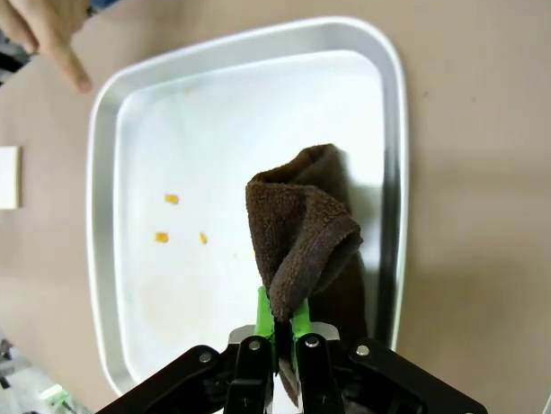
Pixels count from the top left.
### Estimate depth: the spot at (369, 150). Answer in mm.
217 millimeters, roughly.

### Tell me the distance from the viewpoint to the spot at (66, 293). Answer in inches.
15.2 inches, roughly.

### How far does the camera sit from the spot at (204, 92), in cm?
The spot at (204, 92) sits about 27.2 centimeters away.

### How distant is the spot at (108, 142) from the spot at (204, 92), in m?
Around 0.125 meters.

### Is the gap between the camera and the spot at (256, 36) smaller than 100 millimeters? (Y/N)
N

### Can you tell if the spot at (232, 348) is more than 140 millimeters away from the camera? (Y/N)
N

